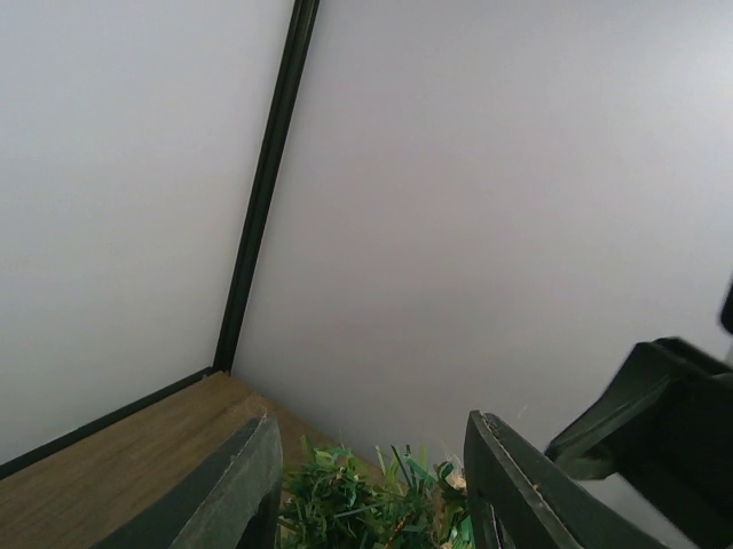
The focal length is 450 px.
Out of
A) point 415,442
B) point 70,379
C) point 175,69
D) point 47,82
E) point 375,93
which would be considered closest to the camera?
point 47,82

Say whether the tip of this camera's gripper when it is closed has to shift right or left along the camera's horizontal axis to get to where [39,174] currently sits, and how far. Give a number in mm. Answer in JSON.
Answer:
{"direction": "left", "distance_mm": 376}

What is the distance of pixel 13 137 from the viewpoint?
1.526 ft

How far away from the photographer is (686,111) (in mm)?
570

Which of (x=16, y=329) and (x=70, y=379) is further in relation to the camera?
(x=70, y=379)

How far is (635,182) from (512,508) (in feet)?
2.155

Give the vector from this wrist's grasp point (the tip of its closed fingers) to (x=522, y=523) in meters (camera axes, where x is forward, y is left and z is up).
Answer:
(-0.029, -0.022, -0.002)

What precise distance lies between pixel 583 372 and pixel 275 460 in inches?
26.84

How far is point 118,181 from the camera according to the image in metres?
0.591

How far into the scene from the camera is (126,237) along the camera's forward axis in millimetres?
639

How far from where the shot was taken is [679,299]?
0.608 metres

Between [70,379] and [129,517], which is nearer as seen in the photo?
[129,517]

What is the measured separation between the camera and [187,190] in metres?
0.704

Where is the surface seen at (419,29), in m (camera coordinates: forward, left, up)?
(0.691, -0.075, 0.387)

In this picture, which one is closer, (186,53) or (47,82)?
(47,82)

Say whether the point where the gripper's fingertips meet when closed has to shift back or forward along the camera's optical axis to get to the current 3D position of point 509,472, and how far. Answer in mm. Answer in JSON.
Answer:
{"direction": "back", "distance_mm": 25}

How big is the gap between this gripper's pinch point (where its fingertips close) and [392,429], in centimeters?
77.8

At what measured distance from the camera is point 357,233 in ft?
2.619

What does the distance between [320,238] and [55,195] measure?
41.7 cm

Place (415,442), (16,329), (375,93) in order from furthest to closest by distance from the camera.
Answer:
(415,442)
(375,93)
(16,329)

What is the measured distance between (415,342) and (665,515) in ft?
1.946

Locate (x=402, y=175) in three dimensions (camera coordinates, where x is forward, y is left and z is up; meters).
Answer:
(0.745, -0.052, 0.171)

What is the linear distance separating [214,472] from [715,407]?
0.667 feet

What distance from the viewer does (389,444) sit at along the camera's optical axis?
83.9cm

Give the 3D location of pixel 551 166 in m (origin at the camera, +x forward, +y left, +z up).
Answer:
(0.647, -0.261, 0.163)

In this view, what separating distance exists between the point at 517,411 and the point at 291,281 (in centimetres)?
47.0

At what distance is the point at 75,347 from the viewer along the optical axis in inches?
24.87
